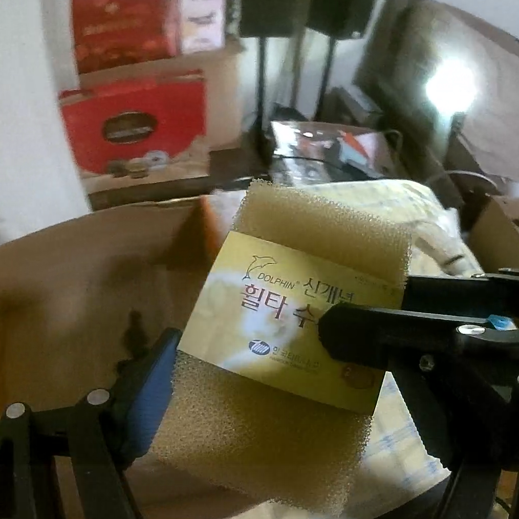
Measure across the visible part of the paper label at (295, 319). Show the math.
Actual span ≈ 4.9 cm
Edges: (273, 386), (317, 257)
Apparent span = √((317 − 273)² + (386 − 257)²) = 136 px
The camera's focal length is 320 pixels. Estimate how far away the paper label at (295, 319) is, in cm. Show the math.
Distance from the camera = focal length × actual span / apparent span = 320 × 4.9 / 136 = 11.5 cm
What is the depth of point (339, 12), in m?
0.692
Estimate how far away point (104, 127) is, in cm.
51.9
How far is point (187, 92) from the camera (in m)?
0.531
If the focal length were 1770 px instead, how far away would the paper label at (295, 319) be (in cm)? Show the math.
Distance from the camera = focal length × actual span / apparent span = 1770 × 4.9 / 136 = 63.8 cm
